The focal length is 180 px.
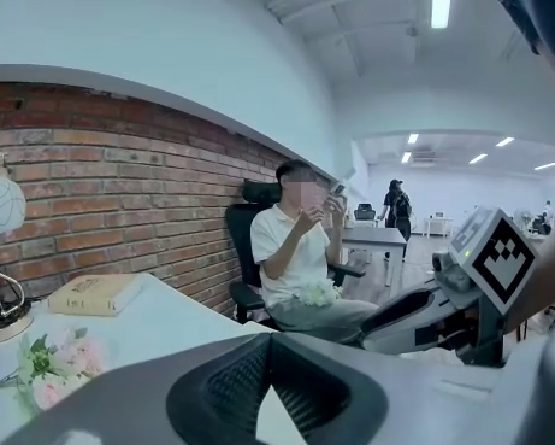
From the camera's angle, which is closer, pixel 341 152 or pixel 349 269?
pixel 349 269

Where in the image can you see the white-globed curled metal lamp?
[0, 204]

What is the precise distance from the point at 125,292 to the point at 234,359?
1.485 feet

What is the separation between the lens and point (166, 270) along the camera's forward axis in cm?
67.7

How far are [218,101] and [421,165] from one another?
638.4 centimetres

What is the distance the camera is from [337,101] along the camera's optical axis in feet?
8.694

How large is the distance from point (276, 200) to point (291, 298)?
0.610m

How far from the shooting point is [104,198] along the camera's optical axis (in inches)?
19.01

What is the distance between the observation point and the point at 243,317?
69.4 centimetres

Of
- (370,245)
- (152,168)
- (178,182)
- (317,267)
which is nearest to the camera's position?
(152,168)

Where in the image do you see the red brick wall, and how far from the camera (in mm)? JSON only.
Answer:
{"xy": [130, 193], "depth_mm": 567}

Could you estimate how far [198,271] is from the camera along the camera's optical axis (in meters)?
0.813

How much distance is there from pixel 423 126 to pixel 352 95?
115.4 cm

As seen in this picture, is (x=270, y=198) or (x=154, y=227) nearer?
(x=154, y=227)

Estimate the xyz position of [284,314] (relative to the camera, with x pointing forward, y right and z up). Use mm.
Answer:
(660, 30, -361)

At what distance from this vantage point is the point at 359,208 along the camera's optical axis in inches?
164.35

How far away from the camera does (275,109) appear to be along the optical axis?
1193mm

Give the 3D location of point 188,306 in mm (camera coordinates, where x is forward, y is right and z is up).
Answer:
(359, -204, -189)

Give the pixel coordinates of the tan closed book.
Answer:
(94,293)

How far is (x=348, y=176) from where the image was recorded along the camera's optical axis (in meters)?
2.847
